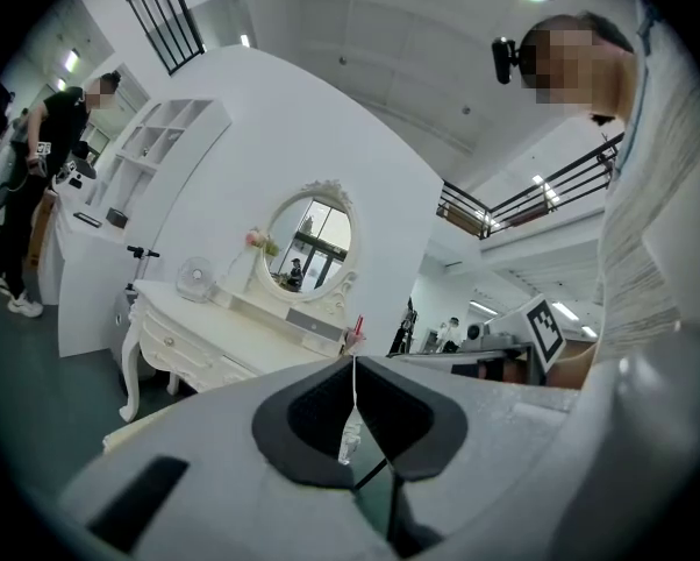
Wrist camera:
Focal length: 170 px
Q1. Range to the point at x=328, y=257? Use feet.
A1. 3.2 ft.

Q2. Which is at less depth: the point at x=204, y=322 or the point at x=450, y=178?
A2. The point at x=204, y=322.

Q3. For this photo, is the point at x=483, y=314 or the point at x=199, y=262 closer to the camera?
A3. The point at x=199, y=262.

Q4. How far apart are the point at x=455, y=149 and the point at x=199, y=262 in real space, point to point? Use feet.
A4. 18.8 ft.

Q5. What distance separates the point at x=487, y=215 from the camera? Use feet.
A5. 9.5 ft.

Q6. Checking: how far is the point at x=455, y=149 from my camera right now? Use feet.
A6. 11.8 ft.

